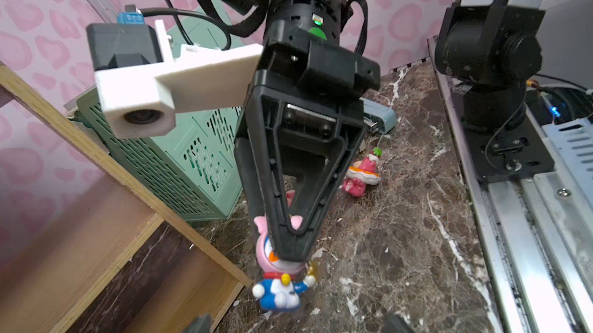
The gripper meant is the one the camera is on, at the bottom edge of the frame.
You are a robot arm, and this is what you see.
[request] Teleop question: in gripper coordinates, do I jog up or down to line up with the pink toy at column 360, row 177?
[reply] down
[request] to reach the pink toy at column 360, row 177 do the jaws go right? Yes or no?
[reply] Yes.
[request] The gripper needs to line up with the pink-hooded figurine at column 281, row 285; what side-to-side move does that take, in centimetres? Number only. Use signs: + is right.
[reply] -0.7
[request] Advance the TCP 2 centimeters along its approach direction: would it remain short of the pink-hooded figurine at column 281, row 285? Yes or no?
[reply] Yes.
